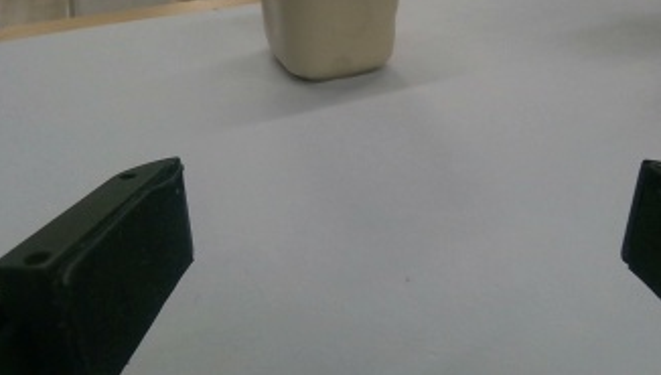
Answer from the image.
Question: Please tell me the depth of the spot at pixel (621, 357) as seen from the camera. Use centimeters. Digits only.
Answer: 15.4

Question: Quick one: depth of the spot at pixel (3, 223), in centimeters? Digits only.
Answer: 21.1

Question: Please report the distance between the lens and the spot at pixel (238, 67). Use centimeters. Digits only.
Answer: 33.0

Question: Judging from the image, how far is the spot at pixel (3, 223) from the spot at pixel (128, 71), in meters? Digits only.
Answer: 0.155

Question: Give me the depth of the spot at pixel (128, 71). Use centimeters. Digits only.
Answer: 32.8

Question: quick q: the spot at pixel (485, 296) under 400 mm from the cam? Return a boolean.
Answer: true

